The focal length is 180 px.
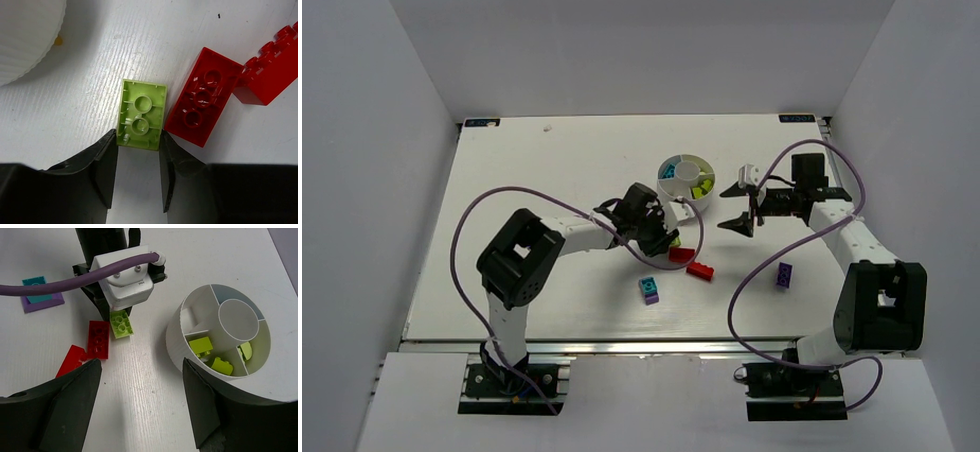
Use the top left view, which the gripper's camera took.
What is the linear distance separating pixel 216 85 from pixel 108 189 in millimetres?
98

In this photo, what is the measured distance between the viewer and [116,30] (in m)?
0.146

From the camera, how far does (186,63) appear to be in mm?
147

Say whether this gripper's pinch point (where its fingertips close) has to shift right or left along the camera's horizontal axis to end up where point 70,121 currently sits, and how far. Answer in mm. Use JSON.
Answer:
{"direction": "left", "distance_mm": 59}

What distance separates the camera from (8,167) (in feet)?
0.114

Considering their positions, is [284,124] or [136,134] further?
[284,124]

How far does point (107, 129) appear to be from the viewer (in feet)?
0.507

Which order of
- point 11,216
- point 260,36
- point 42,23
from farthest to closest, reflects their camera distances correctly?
point 260,36 > point 42,23 > point 11,216

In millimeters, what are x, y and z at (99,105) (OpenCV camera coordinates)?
(-38, -7, 152)

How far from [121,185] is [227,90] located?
4.56 inches

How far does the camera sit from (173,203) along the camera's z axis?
7.4cm

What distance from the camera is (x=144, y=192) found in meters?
0.159

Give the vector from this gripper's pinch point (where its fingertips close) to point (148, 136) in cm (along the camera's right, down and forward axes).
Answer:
(0.8, 0.0, -1.5)

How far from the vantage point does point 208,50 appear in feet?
0.405

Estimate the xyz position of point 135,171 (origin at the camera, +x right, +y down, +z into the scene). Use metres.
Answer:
(-0.008, 0.050, 0.158)

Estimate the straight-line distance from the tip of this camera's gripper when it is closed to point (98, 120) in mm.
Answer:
36

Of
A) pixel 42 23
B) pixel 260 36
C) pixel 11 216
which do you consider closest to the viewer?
pixel 11 216

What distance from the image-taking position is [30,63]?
0.394 ft

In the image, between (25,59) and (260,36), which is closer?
(25,59)

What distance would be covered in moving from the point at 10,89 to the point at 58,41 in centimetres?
5.9

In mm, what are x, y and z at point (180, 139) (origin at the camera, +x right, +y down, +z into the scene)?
(30, 22, 153)

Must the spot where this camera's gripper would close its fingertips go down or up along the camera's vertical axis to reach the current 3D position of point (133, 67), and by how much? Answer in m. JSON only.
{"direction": "up", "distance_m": 0.054}

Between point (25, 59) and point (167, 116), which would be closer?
point (25, 59)

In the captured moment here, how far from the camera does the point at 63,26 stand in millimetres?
146

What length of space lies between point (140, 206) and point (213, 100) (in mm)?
110

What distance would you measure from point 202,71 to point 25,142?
15.7 centimetres
